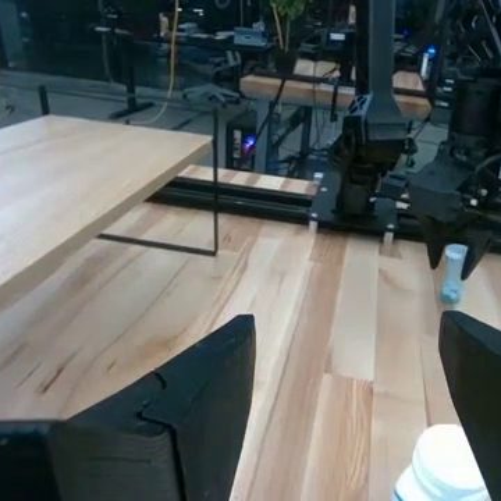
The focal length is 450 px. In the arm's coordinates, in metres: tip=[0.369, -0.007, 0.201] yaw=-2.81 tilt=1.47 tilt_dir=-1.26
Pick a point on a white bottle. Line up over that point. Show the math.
White bottle: at (441, 478)
Where the gripper would land: below the picture
Gap right in the picture ≈ 0.071 m
Gap up in the picture ≈ 0.060 m
Picture right, in the arm's axes = (cos(yaw), sin(yaw)) = (cos(-2.81), sin(-2.81)) = (-0.946, -0.326)
Picture up, in the arm's axes = (-sin(yaw), cos(yaw)) = (0.326, -0.946)
Move = gap right * picture right + gap up * picture up = 0.071 * (-0.946, -0.326) + 0.060 * (0.326, -0.946) = (-0.048, -0.080) m
Target = tip + move = (0.369, -0.007) + (-0.048, -0.080) = (0.321, -0.087) m
Length of the move = sqrt((-0.048)^2 + (-0.080)^2) = 0.093 m
Already lined up (within 0.02 m)? 0.093 >= 0.02, so no
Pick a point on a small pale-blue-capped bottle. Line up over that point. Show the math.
Small pale-blue-capped bottle: at (457, 251)
Where the gripper would land: below the picture
Gap right in the picture ≈ 0.171 m
Gap up in the picture ≈ 0.352 m
Picture right, in the arm's axes = (cos(yaw), sin(yaw)) = (cos(-2.81), sin(-2.81)) = (-0.946, -0.326)
Picture up, in the arm's axes = (-sin(yaw), cos(yaw)) = (0.326, -0.946)
Move = gap right * picture right + gap up * picture up = 0.171 * (-0.946, -0.326) + 0.352 * (0.326, -0.946) = (-0.047, -0.389) m
Target = tip + move = (0.369, -0.007) + (-0.047, -0.389) = (0.322, -0.396) m
Length of the move = sqrt((-0.047)^2 + (-0.389)^2) = 0.392 m
Already lined up (within 0.02 m)? 0.392 >= 0.02, so no
